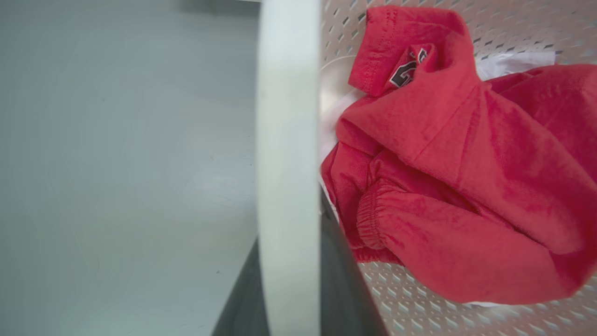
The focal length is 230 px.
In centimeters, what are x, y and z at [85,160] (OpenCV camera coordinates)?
(-18.2, -1.6, 18.6)

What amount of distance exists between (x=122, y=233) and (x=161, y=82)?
13.5 centimetres

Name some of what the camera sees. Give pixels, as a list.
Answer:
- white handle bar (287, 163)

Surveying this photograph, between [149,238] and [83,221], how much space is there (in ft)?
0.186

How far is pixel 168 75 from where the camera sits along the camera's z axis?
0.199 metres

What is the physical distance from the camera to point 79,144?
0.186 meters

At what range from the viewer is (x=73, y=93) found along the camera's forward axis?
18.7cm

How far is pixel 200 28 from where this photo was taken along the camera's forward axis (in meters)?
0.198

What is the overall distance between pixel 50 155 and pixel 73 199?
43 mm

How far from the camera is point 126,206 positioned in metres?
0.190

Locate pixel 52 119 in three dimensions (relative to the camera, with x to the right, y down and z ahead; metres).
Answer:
(-0.213, -0.052, 0.184)

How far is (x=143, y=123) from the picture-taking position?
194 millimetres

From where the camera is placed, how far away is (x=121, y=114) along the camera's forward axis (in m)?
0.193

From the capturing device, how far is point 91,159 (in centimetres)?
18.7

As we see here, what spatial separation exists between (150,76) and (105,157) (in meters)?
0.081
